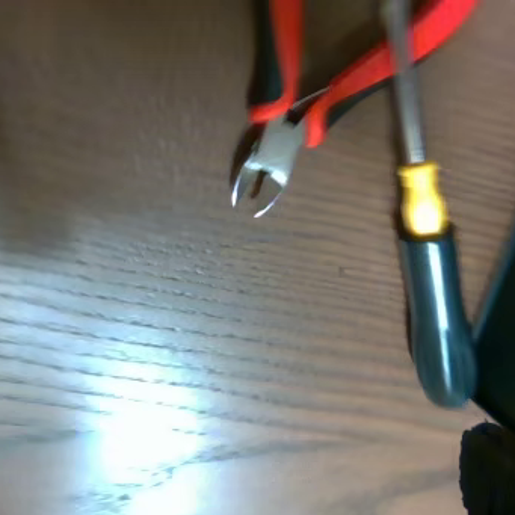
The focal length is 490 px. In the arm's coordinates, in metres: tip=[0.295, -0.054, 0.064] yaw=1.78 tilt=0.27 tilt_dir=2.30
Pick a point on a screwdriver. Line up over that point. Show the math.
Screwdriver: at (440, 334)
Where the gripper would land: (169, 299)
Offset right in the picture ≈ 0.094 m
Offset up in the picture ≈ -0.014 m
Picture right, in the arm's axes = (cos(yaw), sin(yaw)) = (cos(1.78), sin(1.78)) = (-0.208, 0.978)
Picture up, in the arm's axes = (-sin(yaw), cos(yaw)) = (-0.978, -0.208)
Move = offset right · picture right + offset up · picture up = 0.094 · (-0.208, 0.978) + (-0.014) · (-0.978, -0.208) = (-0.006, 0.095) m
New position = tip + move = (0.295, -0.054) + (-0.006, 0.095) = (0.289, 0.041) m
Length of the move = √((-0.006)² + 0.095²) = 0.095 m
Lined up already (within 0.02 m)? 0.095 ≥ 0.02, so no
